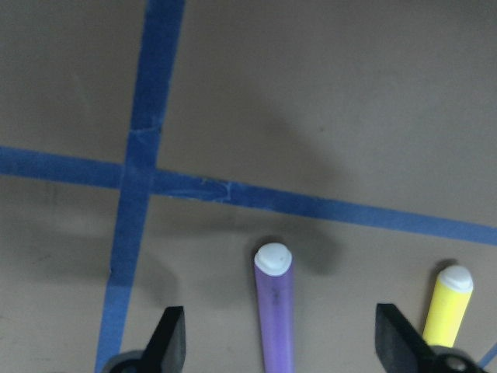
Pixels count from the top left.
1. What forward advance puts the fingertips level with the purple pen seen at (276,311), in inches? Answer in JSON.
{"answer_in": 0.4}
